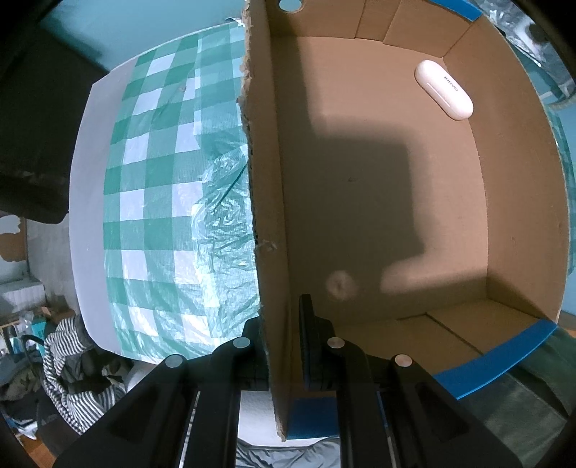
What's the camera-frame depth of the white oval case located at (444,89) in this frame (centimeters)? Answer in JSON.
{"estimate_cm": 13.1}
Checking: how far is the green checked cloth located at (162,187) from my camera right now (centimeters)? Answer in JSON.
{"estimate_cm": 17.3}
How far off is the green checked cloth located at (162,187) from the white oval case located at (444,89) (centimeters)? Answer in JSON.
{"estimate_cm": 28.3}
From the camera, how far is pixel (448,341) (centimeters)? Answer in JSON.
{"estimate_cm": 10.8}
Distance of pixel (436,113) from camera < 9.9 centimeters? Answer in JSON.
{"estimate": false}
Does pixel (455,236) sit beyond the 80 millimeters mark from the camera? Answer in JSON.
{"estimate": true}
